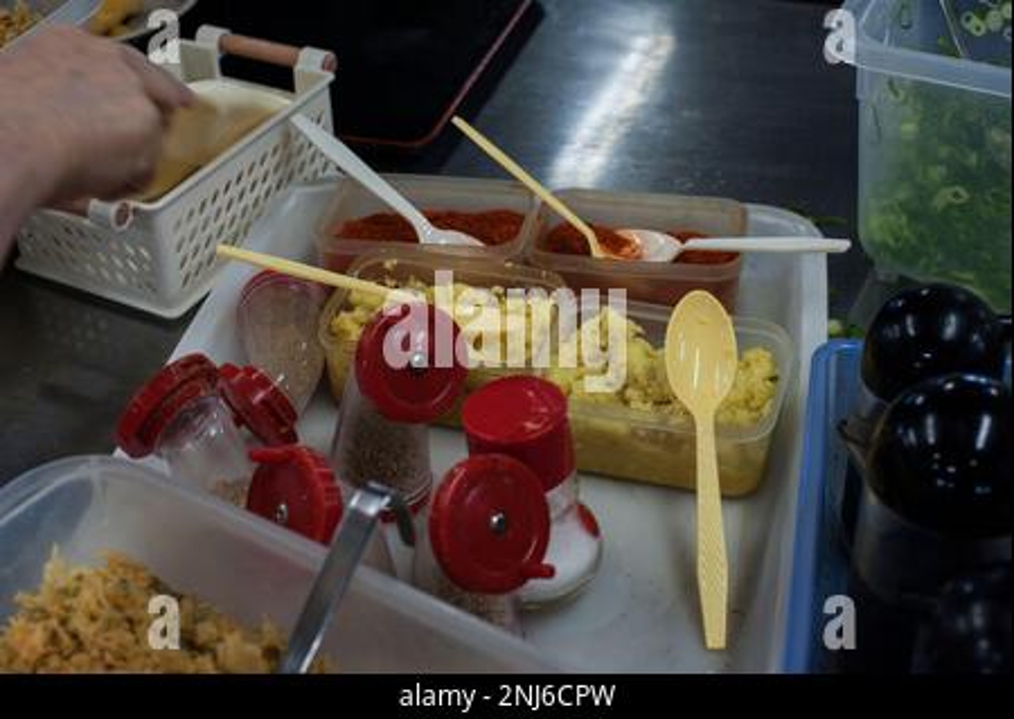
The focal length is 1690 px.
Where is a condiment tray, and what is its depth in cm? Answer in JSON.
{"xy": [625, 512], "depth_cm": 84.2}
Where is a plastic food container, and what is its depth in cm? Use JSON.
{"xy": [427, 273], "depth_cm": 92.3}
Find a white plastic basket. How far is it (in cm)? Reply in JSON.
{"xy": [199, 206], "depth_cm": 93.2}
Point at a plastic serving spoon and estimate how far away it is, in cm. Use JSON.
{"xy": [701, 395], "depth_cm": 81.6}
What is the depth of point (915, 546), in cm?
62.5
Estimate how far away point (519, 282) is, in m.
0.912
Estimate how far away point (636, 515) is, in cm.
84.0
